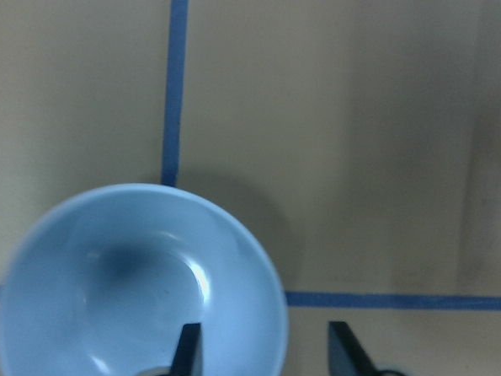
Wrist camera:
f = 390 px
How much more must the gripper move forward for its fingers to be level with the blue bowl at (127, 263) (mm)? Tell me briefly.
To be level with the blue bowl at (127, 263), the gripper must still advance 79 mm.
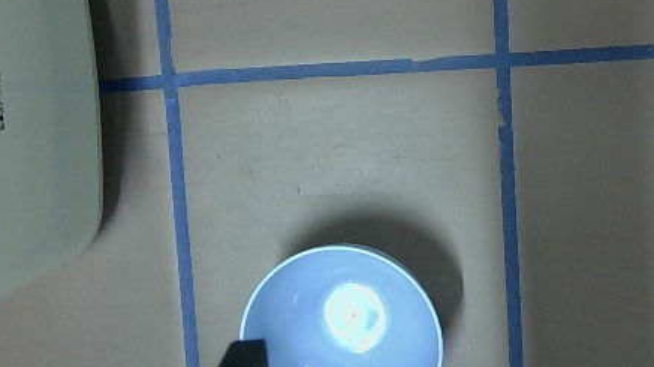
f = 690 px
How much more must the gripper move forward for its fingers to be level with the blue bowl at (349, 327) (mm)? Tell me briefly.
To be level with the blue bowl at (349, 327), the gripper must still advance 330 mm.
